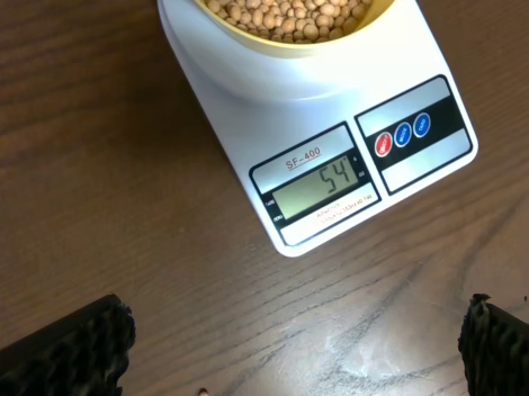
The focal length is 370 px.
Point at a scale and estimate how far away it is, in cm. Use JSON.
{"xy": [342, 126], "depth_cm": 22.5}
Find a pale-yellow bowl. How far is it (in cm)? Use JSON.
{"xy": [280, 52], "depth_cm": 18.8}
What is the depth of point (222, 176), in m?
0.236
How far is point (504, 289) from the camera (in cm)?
26.0
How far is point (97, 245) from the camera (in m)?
0.224
